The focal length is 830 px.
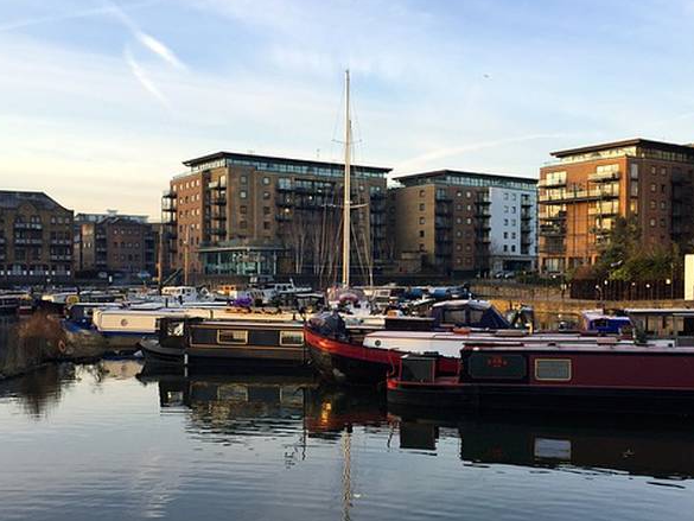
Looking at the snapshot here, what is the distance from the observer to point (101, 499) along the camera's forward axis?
14486 millimetres

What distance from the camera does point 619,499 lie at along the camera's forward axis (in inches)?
569

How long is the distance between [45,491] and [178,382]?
16527mm

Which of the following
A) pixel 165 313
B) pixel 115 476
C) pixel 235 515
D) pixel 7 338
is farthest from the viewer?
pixel 7 338

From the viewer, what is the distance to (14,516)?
1352 cm

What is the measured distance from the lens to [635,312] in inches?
993

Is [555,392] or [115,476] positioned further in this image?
[555,392]

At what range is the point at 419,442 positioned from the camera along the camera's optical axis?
1998 centimetres

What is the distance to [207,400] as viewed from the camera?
27195 millimetres

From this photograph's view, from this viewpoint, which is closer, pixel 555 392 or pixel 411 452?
pixel 411 452

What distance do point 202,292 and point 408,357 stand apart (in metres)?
46.1

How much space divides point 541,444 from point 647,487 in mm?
4209

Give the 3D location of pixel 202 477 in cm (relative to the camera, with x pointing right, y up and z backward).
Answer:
(-283, -424, -1606)

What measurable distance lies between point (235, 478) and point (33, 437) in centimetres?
712

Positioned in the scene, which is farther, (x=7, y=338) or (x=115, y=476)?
(x=7, y=338)

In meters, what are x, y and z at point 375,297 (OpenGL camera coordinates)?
(1.94, -2.52, -56.22)

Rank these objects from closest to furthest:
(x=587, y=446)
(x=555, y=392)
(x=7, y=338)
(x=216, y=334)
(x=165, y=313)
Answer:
(x=587, y=446) < (x=555, y=392) < (x=216, y=334) < (x=165, y=313) < (x=7, y=338)

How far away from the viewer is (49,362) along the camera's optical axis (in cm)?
3765

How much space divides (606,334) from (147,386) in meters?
16.6

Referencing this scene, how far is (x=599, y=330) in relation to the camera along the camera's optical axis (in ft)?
104

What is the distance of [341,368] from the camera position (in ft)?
93.4

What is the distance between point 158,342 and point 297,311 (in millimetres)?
7619

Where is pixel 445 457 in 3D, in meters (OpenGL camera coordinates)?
(2.18, -4.37, -18.11)
